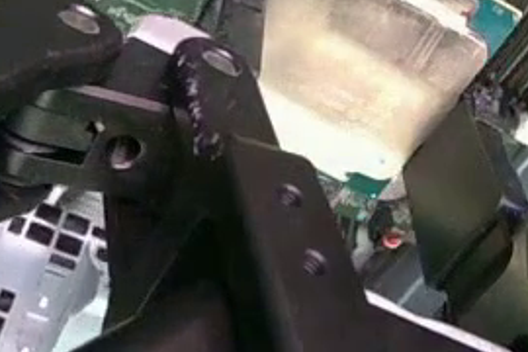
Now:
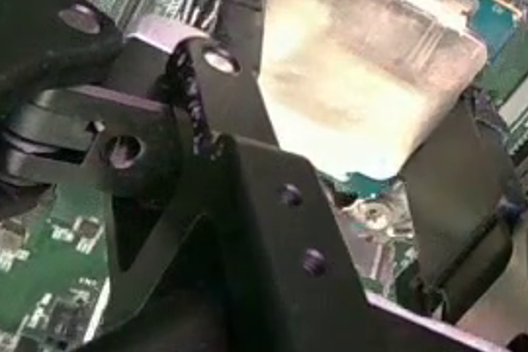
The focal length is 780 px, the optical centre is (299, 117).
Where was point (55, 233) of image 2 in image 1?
hidden
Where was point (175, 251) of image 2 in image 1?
on the gripper
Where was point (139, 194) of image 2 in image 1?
on the gripper
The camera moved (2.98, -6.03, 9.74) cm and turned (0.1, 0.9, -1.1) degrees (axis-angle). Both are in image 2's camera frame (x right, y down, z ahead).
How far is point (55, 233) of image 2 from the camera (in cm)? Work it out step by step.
Match in image 1: hidden, so can't triangulate
Estimated depth ≈ 19.6 cm
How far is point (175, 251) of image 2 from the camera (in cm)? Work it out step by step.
Match in image 1: it moves with the camera, so can't triangulate
Estimated depth ≈ 9.5 cm
